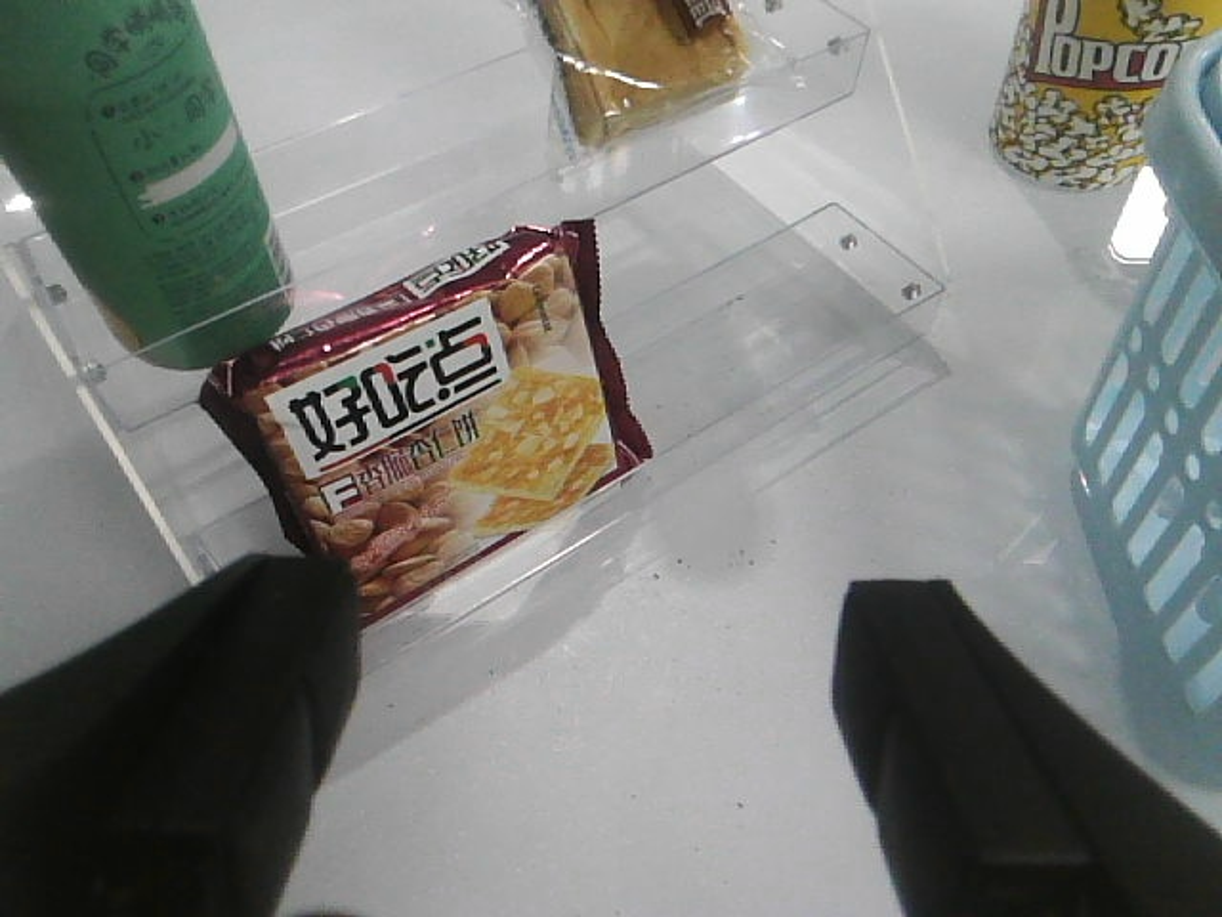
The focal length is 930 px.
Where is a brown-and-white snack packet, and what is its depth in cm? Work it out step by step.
Position in the image: (430, 430)
Edge pixels: (276, 506), (600, 319)
Size in pixels = sqrt((600 - 276)^2 + (506 - 319)^2) = 374 px
Actual size: about 13.4 cm
Distance from the camera = focal length * actual size / size in pixels = 930 * 13.4 / 374 = 33.3 cm
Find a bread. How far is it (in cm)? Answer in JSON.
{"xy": [631, 58], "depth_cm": 36.5}
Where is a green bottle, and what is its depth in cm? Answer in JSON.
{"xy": [144, 172], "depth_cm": 27.0}
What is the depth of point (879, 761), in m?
0.094
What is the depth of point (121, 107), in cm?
25.4
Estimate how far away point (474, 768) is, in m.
0.349
